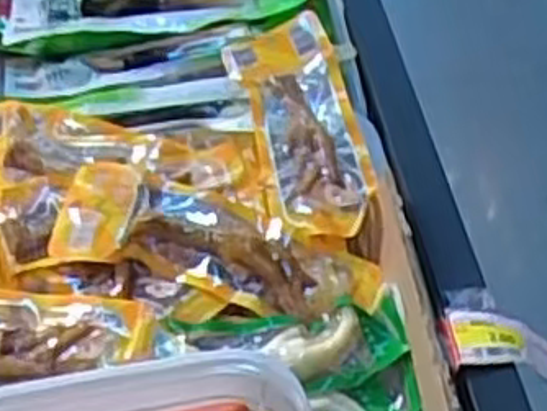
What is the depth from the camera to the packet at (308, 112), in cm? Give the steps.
Edge pixels: (273, 27), (348, 241)
Actual size across the view: about 15.5 cm
Size in the image = sqrt((348 - 273)^2 + (241 - 27)^2) = 227 px
Focal length: about 1040 px
Distance from the camera = focal length * actual size / size in the image = 1040 * 15.5 / 227 = 71.0 cm
